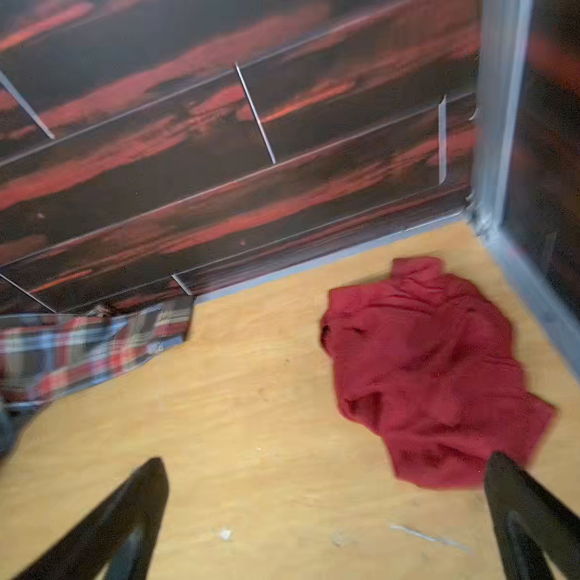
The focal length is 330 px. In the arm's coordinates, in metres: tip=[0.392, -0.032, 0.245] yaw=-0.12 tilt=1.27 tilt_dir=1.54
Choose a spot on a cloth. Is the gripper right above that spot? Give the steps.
Cloth: pixel (427, 371)
Where the gripper would land: (395, 572)
Error right in the picture ~ 0.057 m
Error up in the picture ~ 0.129 m
Picture right, in the arm's axes = (cos(yaw), sin(yaw)) = (cos(-0.12), sin(-0.12)) = (0.993, -0.120)
Picture up, in the arm's axes = (-sin(yaw), cos(yaw)) = (0.120, 0.993)
Move = error right * picture right + error up * picture up = 0.057 * (0.993, -0.120) + 0.129 * (0.120, 0.993) = (0.072, 0.121) m
Target = tip + move = (0.392, -0.032) + (0.072, 0.121) = (0.464, 0.089) m
Length of the move = sqrt(0.072**2 + 0.121**2) = 0.141 m
Lined up (within 0.02 m)? 0.141 >= 0.02, so no
